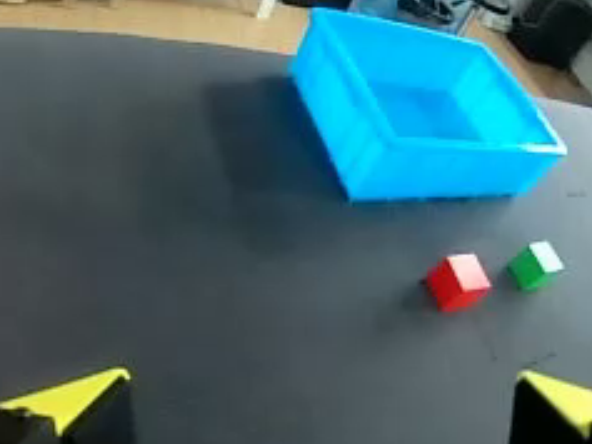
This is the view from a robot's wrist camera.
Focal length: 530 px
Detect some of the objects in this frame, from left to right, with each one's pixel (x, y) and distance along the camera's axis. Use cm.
- blue plastic bin: [398, 111]; 51.3 cm
- red cube: [455, 283]; 35.7 cm
- green cube: [535, 265]; 41.0 cm

